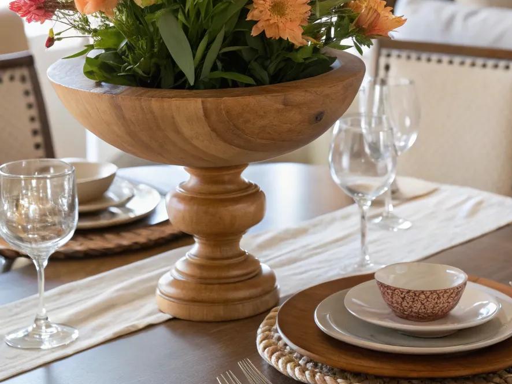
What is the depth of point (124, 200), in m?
1.746
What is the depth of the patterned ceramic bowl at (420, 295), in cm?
118.8
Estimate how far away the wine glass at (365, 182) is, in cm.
148.9
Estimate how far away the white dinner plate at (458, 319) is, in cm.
121.4
